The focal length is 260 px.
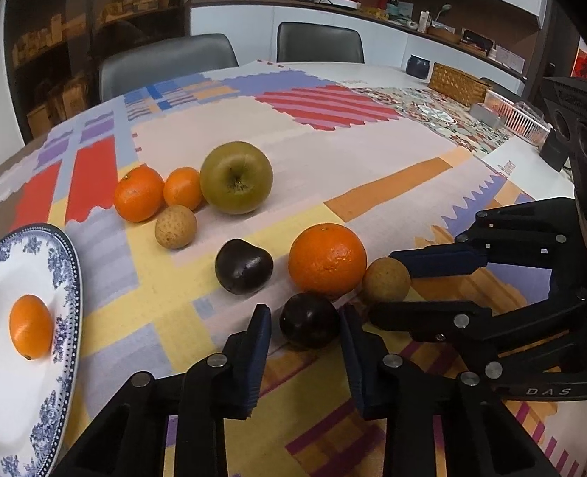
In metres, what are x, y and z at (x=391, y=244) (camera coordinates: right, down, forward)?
(0.068, 0.004, 0.171)

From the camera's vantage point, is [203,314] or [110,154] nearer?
[203,314]

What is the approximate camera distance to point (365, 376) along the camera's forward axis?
0.229 feet

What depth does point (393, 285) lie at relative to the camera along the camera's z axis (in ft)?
0.40

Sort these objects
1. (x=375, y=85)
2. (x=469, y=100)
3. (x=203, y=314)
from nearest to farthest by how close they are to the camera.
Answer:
(x=203, y=314), (x=375, y=85), (x=469, y=100)

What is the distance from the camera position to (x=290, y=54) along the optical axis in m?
0.75

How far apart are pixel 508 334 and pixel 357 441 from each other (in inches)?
3.13

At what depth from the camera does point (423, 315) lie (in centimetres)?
10.3

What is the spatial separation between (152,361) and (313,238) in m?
0.10

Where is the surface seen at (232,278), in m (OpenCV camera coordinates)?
(-0.030, 0.019, 0.124)

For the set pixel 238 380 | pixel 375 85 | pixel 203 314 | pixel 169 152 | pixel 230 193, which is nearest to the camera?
pixel 238 380

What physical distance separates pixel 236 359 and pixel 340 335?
0.05m

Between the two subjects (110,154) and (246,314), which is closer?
(246,314)

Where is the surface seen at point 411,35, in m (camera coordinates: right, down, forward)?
(0.845, -1.524, 1.347)

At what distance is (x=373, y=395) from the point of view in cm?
6.3

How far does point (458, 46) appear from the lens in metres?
1.14

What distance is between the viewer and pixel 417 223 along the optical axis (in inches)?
7.42

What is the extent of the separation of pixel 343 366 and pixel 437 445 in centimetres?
6.9

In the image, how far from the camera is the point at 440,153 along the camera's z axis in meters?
0.29

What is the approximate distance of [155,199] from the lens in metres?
0.16

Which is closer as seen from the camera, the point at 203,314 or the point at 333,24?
the point at 203,314

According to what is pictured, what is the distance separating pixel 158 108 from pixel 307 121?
0.24 metres

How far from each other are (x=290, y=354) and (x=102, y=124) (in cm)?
44.4
